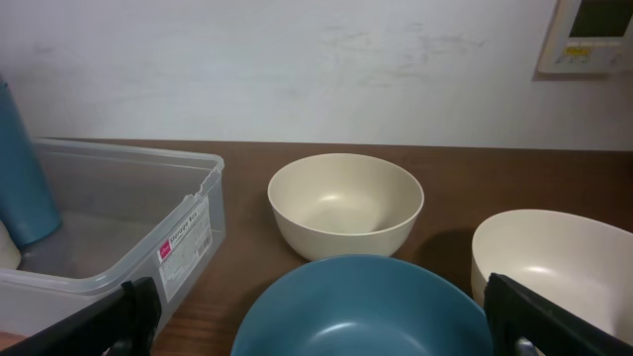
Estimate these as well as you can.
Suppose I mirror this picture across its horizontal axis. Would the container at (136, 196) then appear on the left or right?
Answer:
left
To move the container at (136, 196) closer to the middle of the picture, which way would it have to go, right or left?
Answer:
right
